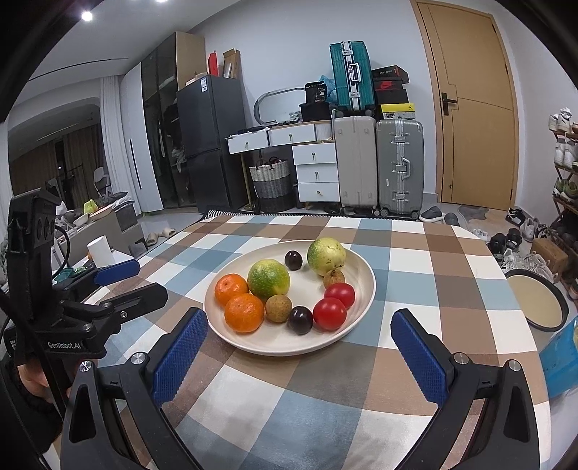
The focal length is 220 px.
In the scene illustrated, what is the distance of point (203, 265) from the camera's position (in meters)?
0.360

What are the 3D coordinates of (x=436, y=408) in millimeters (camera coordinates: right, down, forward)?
(107, 123, 115)

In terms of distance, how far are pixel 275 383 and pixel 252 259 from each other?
19.2cm

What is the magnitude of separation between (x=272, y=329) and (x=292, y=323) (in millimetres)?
28

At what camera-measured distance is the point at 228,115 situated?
5.899 feet

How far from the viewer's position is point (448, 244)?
319 mm

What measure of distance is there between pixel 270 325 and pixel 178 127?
2.608 meters

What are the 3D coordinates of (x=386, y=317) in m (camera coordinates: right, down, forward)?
(0.092, 0.071, 0.213)

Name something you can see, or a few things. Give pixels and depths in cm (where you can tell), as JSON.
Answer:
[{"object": "round tray", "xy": [538, 300]}, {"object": "table", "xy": [433, 260], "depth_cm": 28.7}, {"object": "oranges", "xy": [244, 312], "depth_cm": 20.1}]

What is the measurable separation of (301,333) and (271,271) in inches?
2.86

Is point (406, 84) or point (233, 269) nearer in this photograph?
point (233, 269)

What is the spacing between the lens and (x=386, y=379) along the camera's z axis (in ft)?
0.499

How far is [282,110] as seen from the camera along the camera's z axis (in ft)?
6.086

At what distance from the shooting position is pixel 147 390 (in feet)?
0.157

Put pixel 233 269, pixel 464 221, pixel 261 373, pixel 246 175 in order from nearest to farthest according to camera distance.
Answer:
pixel 261 373 → pixel 233 269 → pixel 464 221 → pixel 246 175

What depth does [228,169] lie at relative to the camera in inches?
76.54

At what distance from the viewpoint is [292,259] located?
0.299 meters

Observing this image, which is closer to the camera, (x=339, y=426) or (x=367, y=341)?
(x=339, y=426)
